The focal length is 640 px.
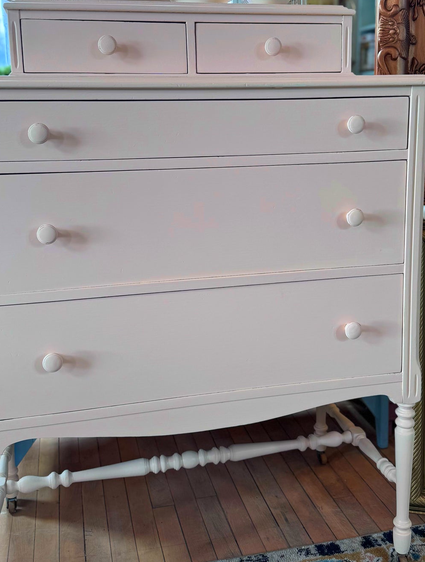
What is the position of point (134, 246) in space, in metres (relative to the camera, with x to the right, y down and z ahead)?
(-0.15, -0.07, 1.22)

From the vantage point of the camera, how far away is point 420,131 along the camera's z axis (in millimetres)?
1339

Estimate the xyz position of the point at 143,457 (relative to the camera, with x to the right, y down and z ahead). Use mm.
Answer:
(-215, 551, 1994)

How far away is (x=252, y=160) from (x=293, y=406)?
0.53 metres

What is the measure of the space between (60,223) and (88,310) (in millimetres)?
176

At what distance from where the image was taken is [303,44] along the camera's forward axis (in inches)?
50.9

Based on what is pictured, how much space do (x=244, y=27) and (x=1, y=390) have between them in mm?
846

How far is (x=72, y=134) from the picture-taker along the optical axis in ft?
3.79

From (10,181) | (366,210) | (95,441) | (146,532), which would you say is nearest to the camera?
(10,181)

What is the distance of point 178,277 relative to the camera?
1.26 metres

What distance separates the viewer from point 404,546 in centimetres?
150

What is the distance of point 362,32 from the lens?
204 inches

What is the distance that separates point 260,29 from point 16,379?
2.73 feet

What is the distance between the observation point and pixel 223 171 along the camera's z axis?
1.24 metres

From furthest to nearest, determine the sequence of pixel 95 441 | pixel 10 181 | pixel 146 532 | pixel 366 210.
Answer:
pixel 95 441, pixel 146 532, pixel 366 210, pixel 10 181

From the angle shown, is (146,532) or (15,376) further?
(146,532)

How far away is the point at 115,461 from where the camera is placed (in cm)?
203

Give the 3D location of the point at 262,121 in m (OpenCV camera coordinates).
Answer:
(0.10, -0.31, 1.25)

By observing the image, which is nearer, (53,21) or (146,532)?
(53,21)

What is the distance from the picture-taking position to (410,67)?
164 centimetres

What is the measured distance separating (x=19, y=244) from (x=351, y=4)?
477 cm

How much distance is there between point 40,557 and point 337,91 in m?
1.28

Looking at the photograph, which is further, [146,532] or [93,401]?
[146,532]
